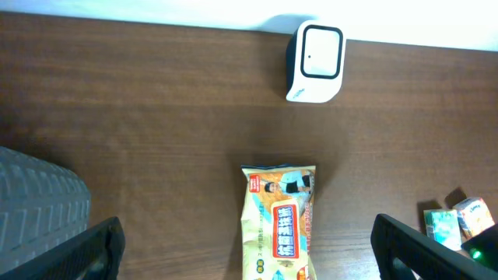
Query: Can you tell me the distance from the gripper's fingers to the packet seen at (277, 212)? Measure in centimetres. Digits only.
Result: 33.4
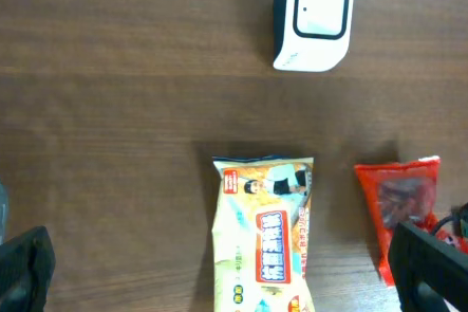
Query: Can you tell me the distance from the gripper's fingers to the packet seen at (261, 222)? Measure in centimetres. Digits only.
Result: 33.9
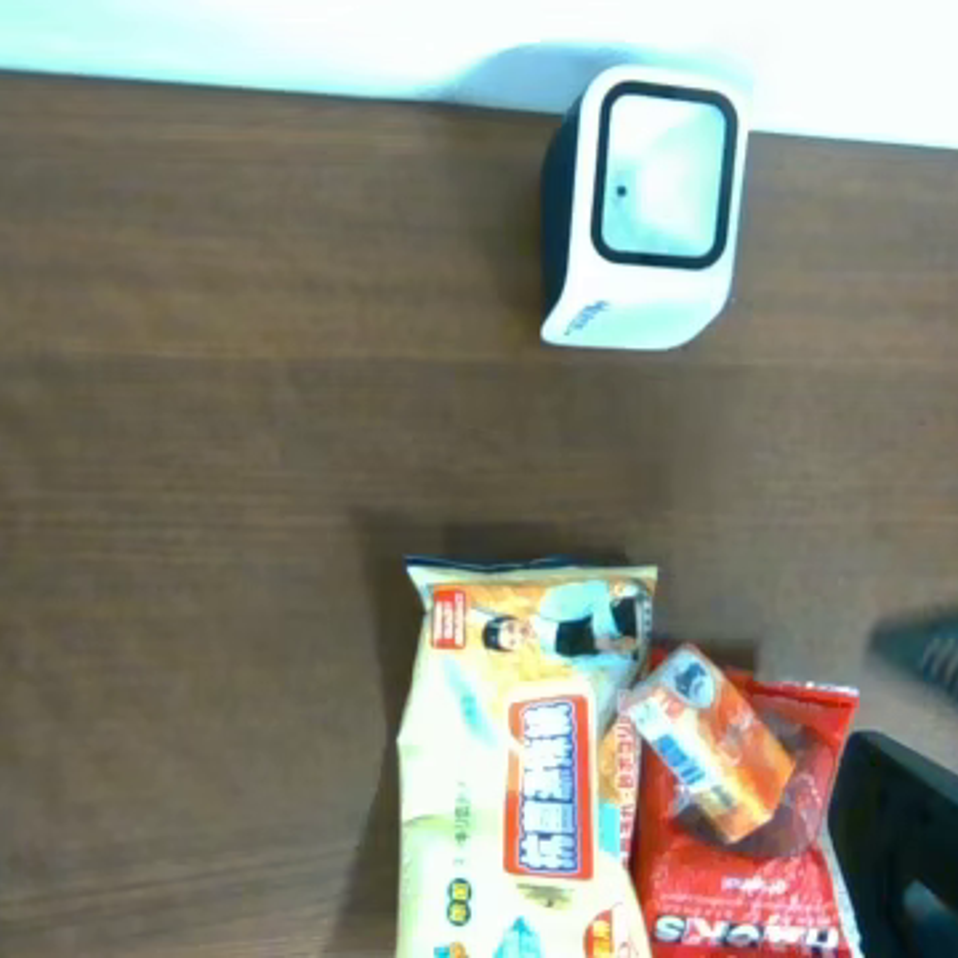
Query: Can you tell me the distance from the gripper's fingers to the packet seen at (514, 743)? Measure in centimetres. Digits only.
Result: 33.4
